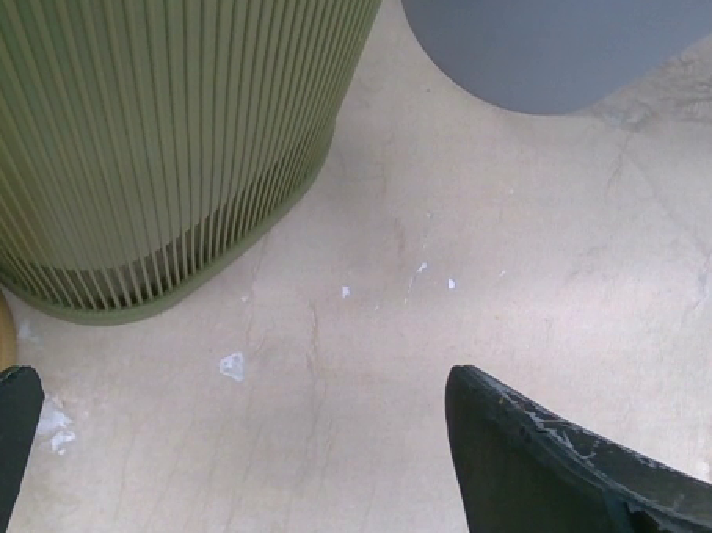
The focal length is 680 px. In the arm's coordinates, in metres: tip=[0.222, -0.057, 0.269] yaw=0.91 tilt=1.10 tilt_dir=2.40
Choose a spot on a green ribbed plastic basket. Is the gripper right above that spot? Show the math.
Green ribbed plastic basket: pixel (87, 39)
Going straight down, the gripper lands at: (195, 417)
Offset right in the picture ≈ -0.037 m
Offset up in the picture ≈ 0.072 m
Picture right, in the arm's axes = (cos(yaw), sin(yaw)) = (cos(0.91), sin(0.91)) = (0.614, 0.790)
Picture up, in the arm's axes = (-sin(yaw), cos(yaw)) = (-0.790, 0.614)
Move = offset right × picture right + offset up × picture up = -0.037 × (0.614, 0.790) + 0.072 × (-0.790, 0.614) = (-0.080, 0.015) m
New position = tip + move = (0.222, -0.057) + (-0.080, 0.015) = (0.142, -0.042) m
Distance to move = √((-0.080)² + 0.015²) = 0.081 m
Lined up (within 0.02 m)? 0.081 ≥ 0.02, so no
